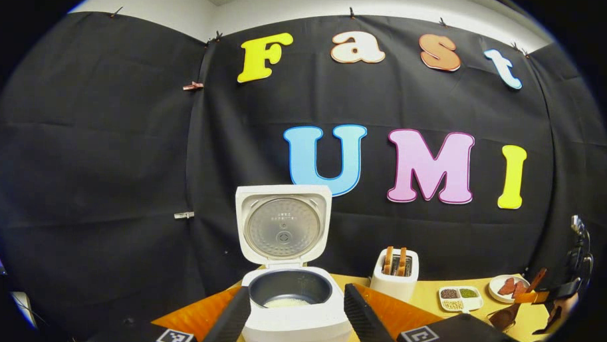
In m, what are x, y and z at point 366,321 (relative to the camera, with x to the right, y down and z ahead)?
(0.037, 0.091, 0.084)

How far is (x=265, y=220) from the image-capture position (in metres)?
0.51

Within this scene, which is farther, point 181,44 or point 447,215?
point 181,44

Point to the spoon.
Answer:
(504, 317)

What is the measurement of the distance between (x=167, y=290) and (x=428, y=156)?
1.32 metres

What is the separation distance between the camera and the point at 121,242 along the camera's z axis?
0.57 metres

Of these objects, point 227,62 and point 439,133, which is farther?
point 227,62

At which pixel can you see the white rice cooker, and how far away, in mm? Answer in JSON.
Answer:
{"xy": [295, 333], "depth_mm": 253}

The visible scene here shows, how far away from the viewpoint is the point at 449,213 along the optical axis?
25.92 inches

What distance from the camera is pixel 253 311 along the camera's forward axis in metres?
0.29

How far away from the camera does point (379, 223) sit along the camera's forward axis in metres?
0.75

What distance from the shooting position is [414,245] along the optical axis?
700 mm

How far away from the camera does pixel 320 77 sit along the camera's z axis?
2.697ft

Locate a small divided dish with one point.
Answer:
(459, 297)

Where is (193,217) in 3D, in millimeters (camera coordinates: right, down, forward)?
(-542, 252, 919)

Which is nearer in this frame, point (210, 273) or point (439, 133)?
point (439, 133)

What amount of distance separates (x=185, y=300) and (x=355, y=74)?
1.47m

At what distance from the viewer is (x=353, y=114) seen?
78.9 cm

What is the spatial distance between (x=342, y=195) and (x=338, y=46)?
0.74 meters

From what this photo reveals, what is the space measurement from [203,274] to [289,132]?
92.1 centimetres
